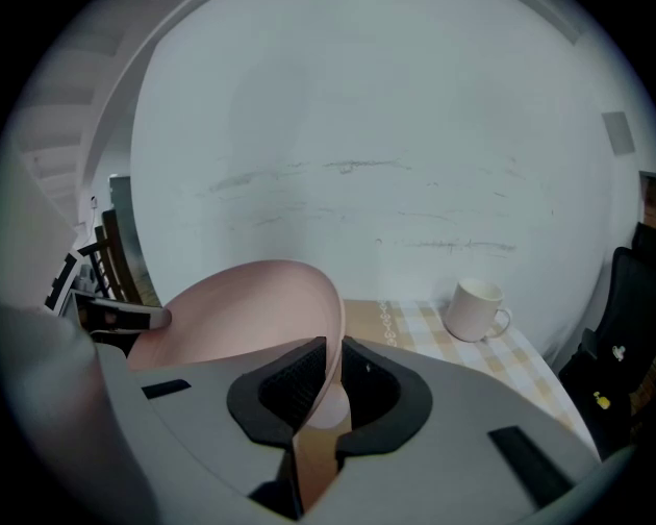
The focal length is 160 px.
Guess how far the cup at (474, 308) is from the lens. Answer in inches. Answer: 7.3 inches.
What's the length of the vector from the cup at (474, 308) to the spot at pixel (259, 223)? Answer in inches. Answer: 17.6 inches.
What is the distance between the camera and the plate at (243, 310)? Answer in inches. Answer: 7.4 inches.
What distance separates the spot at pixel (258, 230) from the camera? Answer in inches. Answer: 13.7 inches.
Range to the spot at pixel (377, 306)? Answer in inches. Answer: 12.9 inches.
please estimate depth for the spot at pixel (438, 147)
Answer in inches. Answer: 8.7 inches.
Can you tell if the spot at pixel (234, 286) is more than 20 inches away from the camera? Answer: No.
